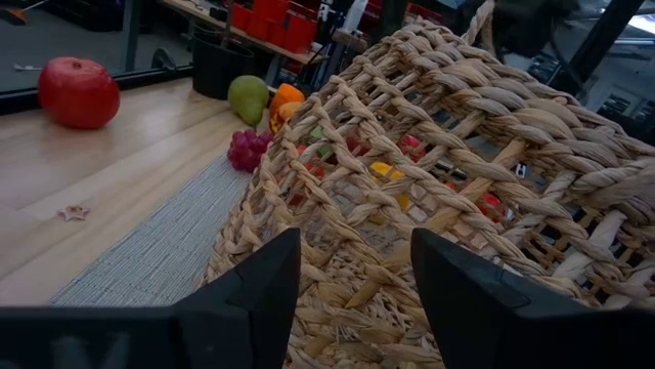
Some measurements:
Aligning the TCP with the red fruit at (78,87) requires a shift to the left.
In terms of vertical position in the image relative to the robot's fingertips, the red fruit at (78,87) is further up.
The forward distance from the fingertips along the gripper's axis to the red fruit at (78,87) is 29.1 cm.
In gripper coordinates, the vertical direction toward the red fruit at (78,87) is up.
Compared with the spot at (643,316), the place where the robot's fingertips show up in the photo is higher.
